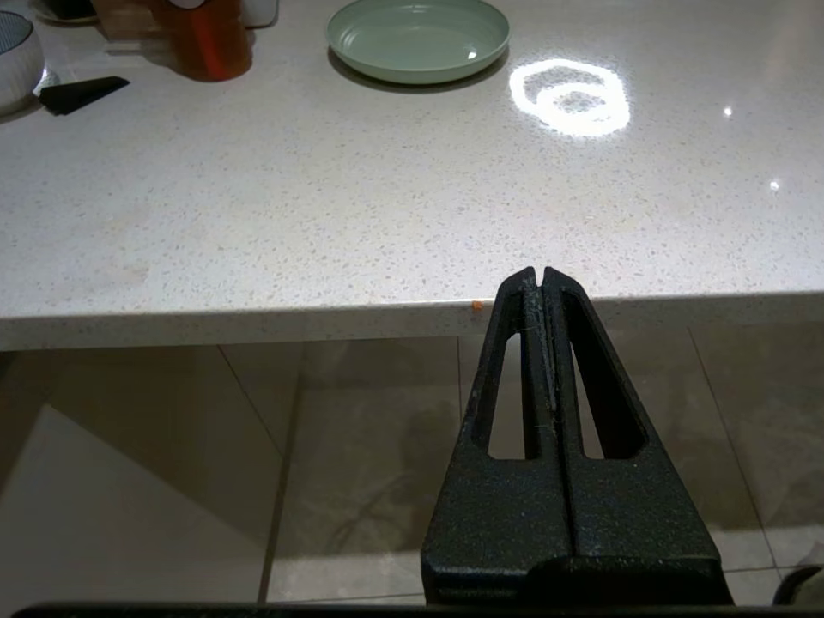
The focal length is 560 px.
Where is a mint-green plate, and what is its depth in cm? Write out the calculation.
Pixel: (412, 41)
Edges: (328, 42), (507, 42)
Apparent size = 507 − 328 = 179 px
Physical size ≈ 19.1 cm
Depth = focal length × physical size / apparent size = 560 × 19.1 / 179 = 59.8 cm
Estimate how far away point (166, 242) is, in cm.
42.4
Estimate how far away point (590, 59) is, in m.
0.627
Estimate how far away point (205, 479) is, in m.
0.767
